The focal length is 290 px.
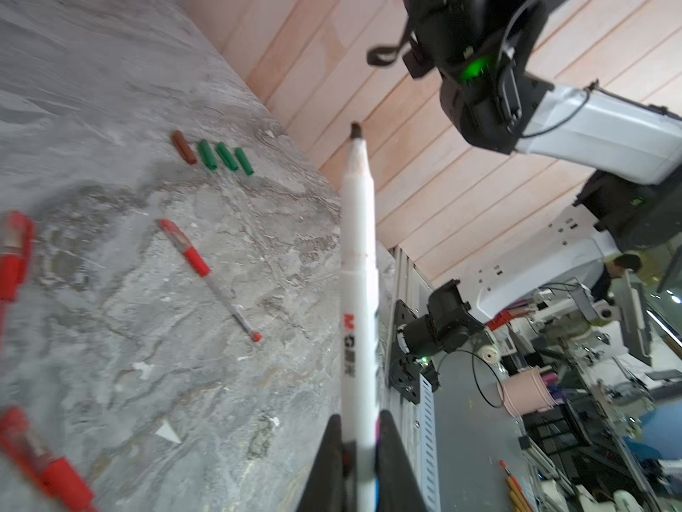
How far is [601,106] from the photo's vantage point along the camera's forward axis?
9.90 inches

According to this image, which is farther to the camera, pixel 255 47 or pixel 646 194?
pixel 255 47

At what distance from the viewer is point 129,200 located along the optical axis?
0.292m

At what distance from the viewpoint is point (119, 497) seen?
18.4cm

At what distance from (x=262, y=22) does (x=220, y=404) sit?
2.184 feet

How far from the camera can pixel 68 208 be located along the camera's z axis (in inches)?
9.84

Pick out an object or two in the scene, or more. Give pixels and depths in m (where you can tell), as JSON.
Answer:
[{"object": "white marker", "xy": [358, 274]}, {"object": "loose brown cap", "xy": [184, 147], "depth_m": 0.368}]

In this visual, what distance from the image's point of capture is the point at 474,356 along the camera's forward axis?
0.748 meters

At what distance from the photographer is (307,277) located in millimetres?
424

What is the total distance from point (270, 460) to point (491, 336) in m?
0.723

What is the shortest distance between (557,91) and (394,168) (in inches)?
17.69

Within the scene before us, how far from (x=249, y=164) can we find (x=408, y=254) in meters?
0.488

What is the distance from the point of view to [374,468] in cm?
7.5

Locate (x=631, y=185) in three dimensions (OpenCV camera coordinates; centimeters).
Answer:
(33.1, -7.4, 30.4)

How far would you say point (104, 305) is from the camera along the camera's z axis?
9.11 inches

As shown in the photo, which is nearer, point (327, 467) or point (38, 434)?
point (327, 467)

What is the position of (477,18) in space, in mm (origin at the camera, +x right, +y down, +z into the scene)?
(94, -152, 193)

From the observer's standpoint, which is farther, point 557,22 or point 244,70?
point 244,70
